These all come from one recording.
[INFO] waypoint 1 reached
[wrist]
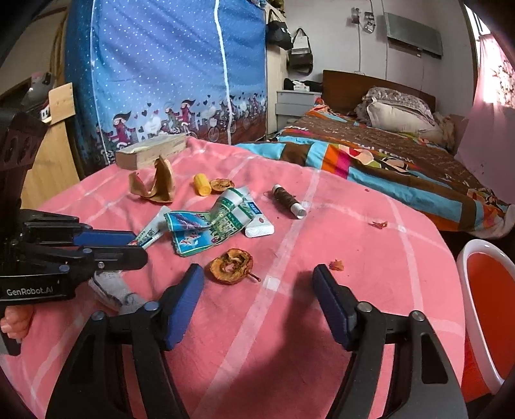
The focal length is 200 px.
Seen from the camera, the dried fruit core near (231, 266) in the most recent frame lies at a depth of 13 centimeters.
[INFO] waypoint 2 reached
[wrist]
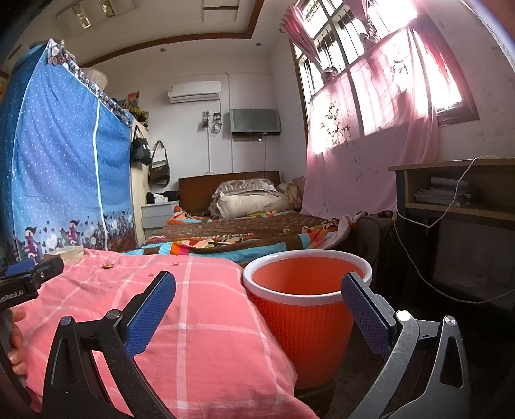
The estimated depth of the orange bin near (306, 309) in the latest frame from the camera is 28 centimeters.
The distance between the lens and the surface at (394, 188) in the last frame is 91 centimeters.
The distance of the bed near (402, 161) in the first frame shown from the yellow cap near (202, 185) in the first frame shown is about 84 centimeters.
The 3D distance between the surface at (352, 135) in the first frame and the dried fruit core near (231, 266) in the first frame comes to 119 centimeters.
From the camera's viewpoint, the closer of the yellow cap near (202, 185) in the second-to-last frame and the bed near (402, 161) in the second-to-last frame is the yellow cap.
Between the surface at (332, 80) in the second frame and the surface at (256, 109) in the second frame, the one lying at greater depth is the surface at (256, 109) in the second frame.
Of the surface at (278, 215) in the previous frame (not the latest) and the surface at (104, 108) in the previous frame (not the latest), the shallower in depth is the surface at (278, 215) in the previous frame (not the latest).
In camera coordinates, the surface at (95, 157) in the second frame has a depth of 105 centimeters.
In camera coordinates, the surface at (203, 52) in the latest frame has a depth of 242 centimeters.
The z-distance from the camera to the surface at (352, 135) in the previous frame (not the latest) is 102 centimeters.
